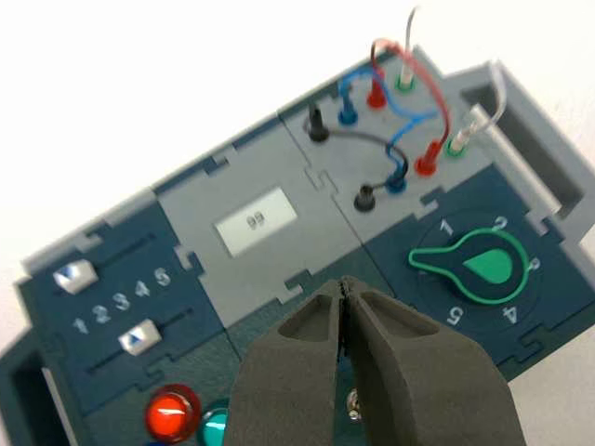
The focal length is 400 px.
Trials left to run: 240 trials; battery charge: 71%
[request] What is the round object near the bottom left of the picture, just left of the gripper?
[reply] a red push button
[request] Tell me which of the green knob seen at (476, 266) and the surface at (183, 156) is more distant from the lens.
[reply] The surface at (183, 156) sits farther back.
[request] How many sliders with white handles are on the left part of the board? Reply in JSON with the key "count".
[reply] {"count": 2}
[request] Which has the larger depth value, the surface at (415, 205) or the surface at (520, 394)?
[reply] The surface at (520, 394) lies farther out.
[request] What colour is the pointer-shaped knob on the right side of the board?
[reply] green
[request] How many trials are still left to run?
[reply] There are 240 trials left to run.
